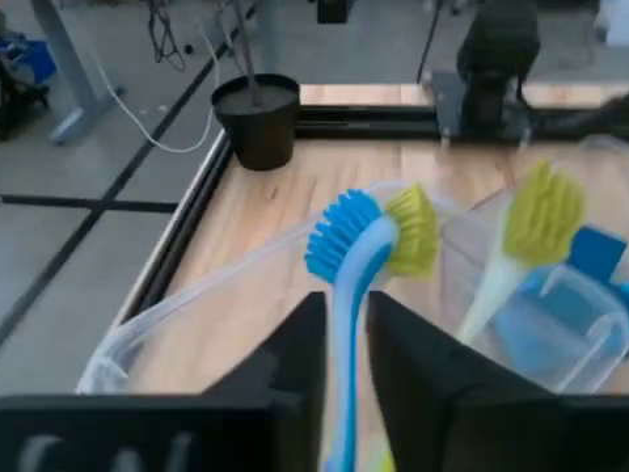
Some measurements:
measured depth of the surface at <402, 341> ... 0.08 m
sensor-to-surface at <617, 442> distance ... 0.04 m
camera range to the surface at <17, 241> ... 1.82 m
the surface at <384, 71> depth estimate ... 2.85 m
